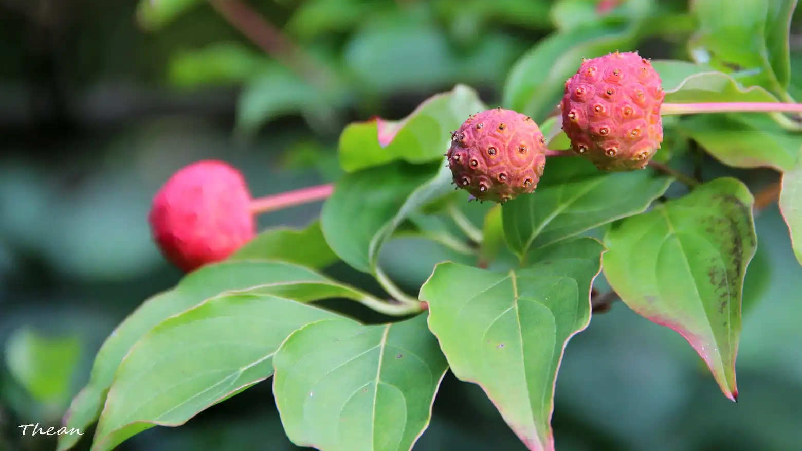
Operator: quick check: the smooth red berry @ (201,214) or the red fruit on stalk @ (614,111) closer to cam?
[A] the red fruit on stalk [B] the smooth red berry
Robot: [A]
Operator: Before I do anything, I need to know how wide the red fruit on stalk @ (614,111) is.
[A] 9mm [B] 19mm
Robot: [B]
Operator: Would you mind estimating how wide the smooth red berry @ (201,214) is?
[A] 180mm [B] 20mm [C] 87mm [D] 42mm
Robot: [B]
Operator: Estimate the leaf with reddish tip @ (690,268)'s real width, not how big it looks in the image.
[A] 35mm [B] 18mm [C] 66mm
Robot: [A]
Operator: For this image, determine the depth of the pink stem @ (782,108).
[A] 208mm [B] 125mm [C] 345mm
Robot: [A]
Operator: How much distance lies between the leaf with reddish tip @ (690,268) and the pink stem @ (782,108), point to point?
[A] 18mm [B] 34mm
Robot: [B]
Operator: Estimate the distance between the camera and the leaf with reddish tip @ (690,268).
[A] 62mm [B] 199mm [C] 35mm [D] 111mm
Robot: [B]
